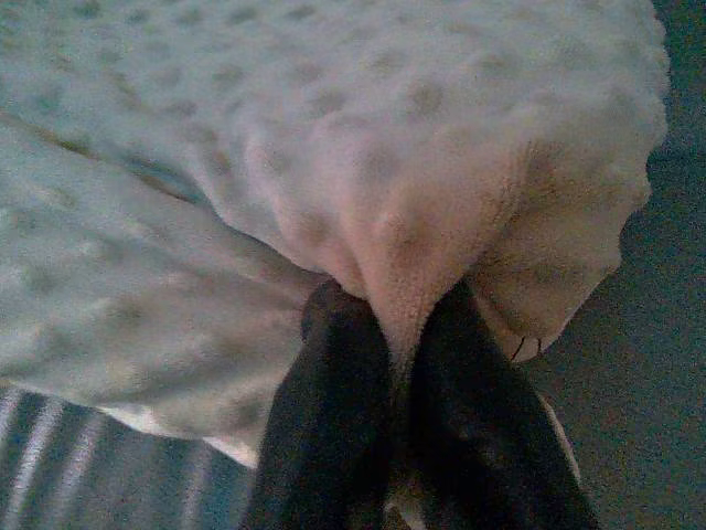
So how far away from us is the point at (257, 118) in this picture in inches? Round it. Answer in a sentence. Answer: Its depth is about 4 in.
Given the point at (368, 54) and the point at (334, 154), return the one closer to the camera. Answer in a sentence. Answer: It looks like the point at (334, 154) is nearer.
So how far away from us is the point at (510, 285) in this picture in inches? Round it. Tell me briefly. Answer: Depth: 4 in.
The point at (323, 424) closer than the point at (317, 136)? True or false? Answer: true
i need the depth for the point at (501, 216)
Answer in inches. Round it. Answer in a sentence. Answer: It's roughly 3 in from the lens.
